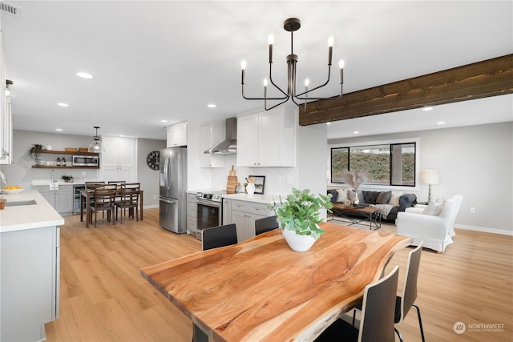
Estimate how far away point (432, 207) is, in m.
4.145
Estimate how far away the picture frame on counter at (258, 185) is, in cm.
432.0
